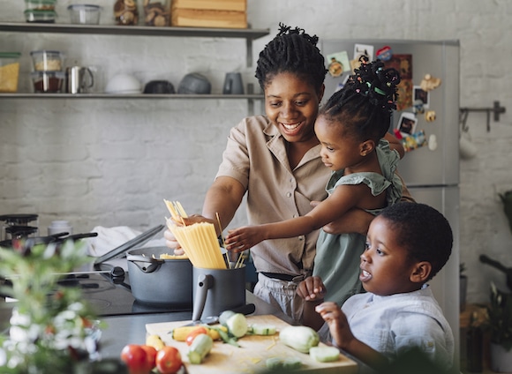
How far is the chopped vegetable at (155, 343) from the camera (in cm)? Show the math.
Endpoints: (146, 336), (164, 346)
Physical size ≈ 3.5 cm
Size in pixels = √((164 − 146)² + (346 − 336)²) = 21 px
Focal length ≈ 710 px
Distance from the camera = focal length × physical size / size in pixels = 710 × 3.5 / 21 = 118.3 cm
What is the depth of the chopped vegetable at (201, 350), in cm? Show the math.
Endpoints: (208, 335), (190, 362)
Physical size ≈ 5.4 cm
Size in pixels = √((208 − 190)² + (362 − 335)²) = 32 px
Distance from the camera = focal length × physical size / size in pixels = 710 × 5.4 / 32 = 119.8 cm
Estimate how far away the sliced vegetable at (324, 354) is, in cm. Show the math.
Endpoints: (309, 354), (339, 354)
Physical size ≈ 4.9 cm
Size in pixels = 339 − 309 = 30 px
Distance from the camera = focal length × physical size / size in pixels = 710 × 4.9 / 30 = 116.0 cm
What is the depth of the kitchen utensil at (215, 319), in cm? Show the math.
Endpoints: (186, 326), (255, 306)
Physical size ≈ 14.1 cm
Size in pixels = √((255 − 186)² + (326 − 306)²) = 72 px
Distance from the camera = focal length × physical size / size in pixels = 710 × 14.1 / 72 = 139.0 cm
